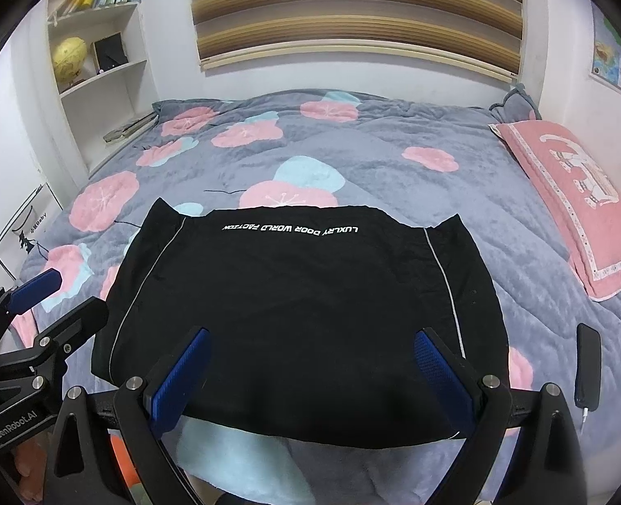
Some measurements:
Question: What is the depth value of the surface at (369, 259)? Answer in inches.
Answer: 12.9 in.

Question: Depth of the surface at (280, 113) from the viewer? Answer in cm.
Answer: 77.8 cm.

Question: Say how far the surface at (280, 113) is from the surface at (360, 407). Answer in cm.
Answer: 86.5 cm.

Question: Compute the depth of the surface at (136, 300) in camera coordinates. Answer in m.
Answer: 0.281 m.

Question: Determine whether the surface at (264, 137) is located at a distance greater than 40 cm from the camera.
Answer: Yes.

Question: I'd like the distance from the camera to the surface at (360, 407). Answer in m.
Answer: 0.203 m.

